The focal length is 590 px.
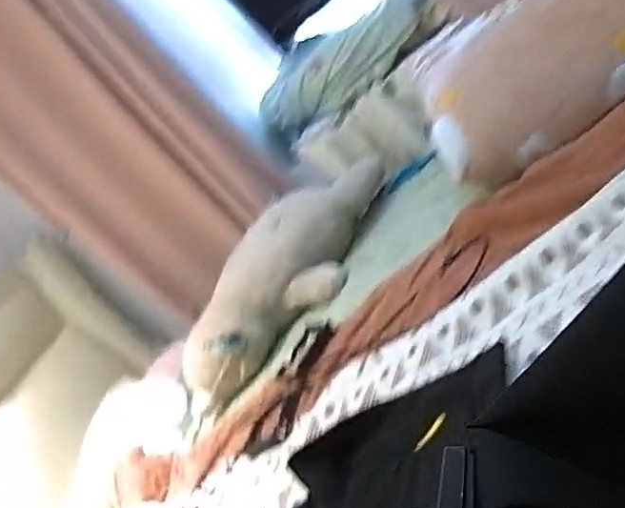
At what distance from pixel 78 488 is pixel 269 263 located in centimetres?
72.9

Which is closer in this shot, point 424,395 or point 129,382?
point 424,395

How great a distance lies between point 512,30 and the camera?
0.790m

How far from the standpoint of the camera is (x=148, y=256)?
5.466ft

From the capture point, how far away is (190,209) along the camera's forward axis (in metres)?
1.577

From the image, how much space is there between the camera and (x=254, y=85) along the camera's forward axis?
1.837 meters

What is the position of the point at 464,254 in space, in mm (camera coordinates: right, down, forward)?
(197, -1, 755)

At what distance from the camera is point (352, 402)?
69.3 centimetres

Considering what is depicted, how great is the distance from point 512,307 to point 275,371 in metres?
0.584

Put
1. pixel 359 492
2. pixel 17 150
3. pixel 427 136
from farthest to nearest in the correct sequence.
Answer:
pixel 17 150, pixel 427 136, pixel 359 492

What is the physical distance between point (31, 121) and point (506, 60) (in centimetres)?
136.3

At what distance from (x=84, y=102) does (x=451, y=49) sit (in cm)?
102.8

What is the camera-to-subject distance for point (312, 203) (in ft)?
4.133

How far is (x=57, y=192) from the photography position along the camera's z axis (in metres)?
1.640

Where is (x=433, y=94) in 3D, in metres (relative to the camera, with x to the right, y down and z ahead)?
(0.185, -0.257, 0.914)

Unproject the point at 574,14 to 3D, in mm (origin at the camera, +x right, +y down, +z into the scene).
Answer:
(339, -341, 711)

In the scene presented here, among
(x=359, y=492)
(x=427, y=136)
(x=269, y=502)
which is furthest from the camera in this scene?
(x=427, y=136)

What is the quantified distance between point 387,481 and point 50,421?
1.192 m

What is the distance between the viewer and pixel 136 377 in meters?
1.692

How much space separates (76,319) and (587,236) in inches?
61.22

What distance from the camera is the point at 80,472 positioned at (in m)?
1.317

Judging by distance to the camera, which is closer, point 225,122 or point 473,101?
point 473,101

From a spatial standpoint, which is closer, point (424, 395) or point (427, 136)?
point (424, 395)
